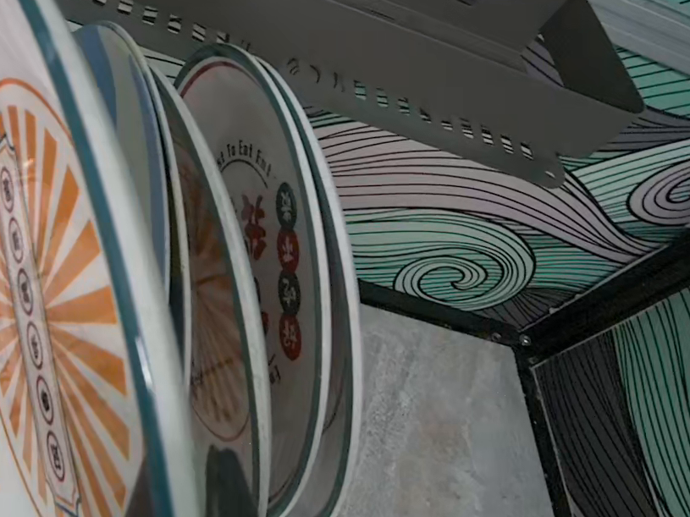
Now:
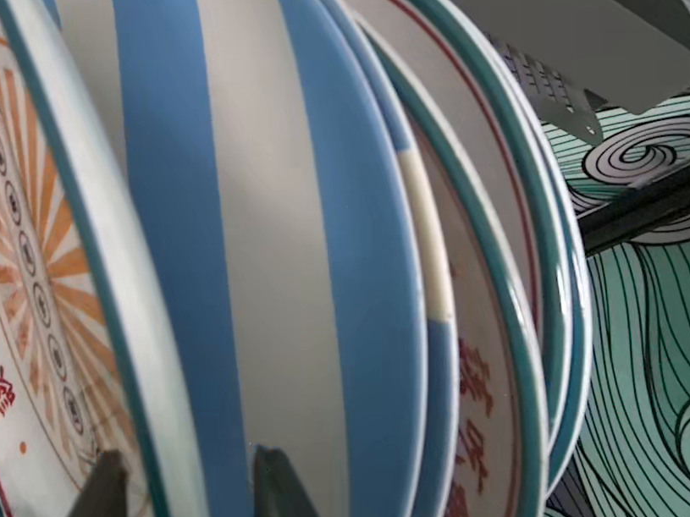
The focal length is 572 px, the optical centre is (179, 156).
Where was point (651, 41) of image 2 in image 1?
[561, 97]
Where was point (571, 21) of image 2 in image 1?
[483, 87]
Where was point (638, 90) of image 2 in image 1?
[571, 137]
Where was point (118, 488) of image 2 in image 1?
on the gripper
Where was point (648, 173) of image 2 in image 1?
out of view
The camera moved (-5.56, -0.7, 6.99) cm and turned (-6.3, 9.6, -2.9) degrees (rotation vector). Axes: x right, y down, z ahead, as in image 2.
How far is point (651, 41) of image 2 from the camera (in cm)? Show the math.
Match in image 1: (561, 97)
Lens distortion: small, but non-square pixels can throw off triangulation
Depth by eye ≈ 24.2 cm
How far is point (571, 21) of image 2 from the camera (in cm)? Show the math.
Match in image 1: (483, 87)
Lens distortion: small, but non-square pixels can throw off triangulation
Depth by eye ≈ 23.6 cm
